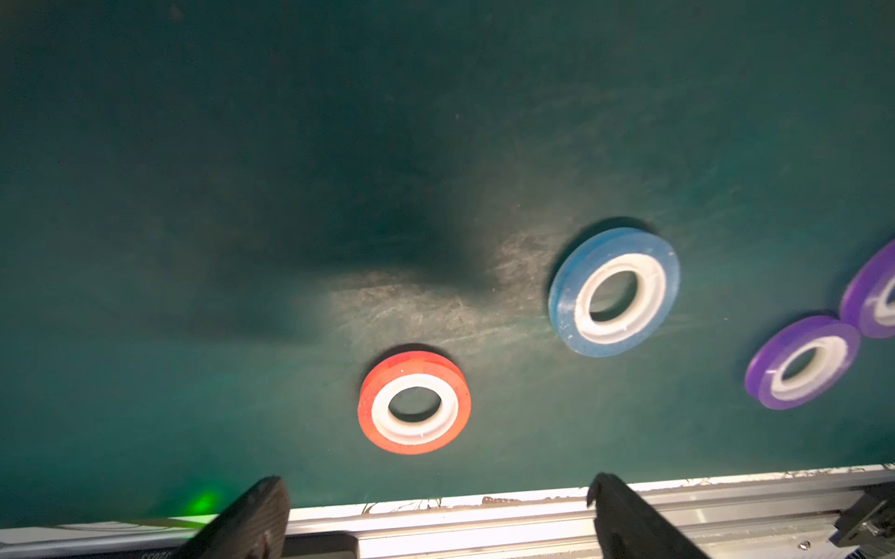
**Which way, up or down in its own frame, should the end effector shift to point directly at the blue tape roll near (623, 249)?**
up

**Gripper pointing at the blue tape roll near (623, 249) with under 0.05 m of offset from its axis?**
no

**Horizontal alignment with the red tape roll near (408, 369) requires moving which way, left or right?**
left

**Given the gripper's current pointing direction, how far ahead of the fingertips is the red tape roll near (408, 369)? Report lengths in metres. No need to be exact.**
approx. 0.05 m

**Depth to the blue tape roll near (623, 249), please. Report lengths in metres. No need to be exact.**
approx. 0.12 m

